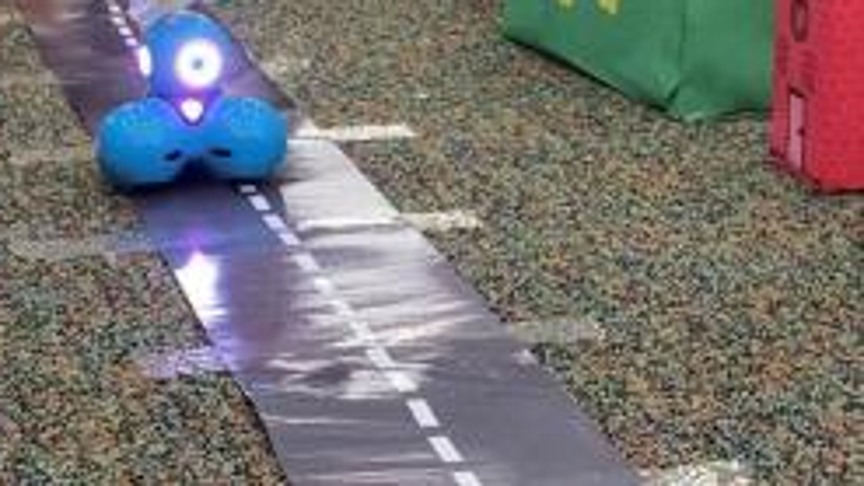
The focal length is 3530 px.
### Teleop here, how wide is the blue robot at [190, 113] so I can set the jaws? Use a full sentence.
The blue robot at [190, 113] is roughly 0.16 m across.

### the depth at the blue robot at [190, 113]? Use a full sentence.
Looking through the camera, the blue robot at [190, 113] is about 3.20 m away.

